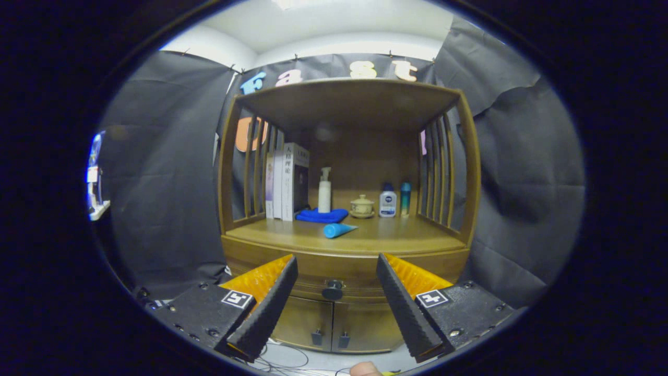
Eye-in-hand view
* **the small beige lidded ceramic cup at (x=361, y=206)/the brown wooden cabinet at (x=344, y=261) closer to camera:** The brown wooden cabinet
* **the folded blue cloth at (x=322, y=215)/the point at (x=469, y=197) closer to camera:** The point at (x=469, y=197)
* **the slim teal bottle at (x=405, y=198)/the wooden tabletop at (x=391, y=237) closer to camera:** The wooden tabletop
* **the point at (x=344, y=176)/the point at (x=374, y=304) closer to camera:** The point at (x=374, y=304)
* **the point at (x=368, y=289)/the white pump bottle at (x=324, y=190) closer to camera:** The point at (x=368, y=289)
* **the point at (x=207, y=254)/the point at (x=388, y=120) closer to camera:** The point at (x=388, y=120)
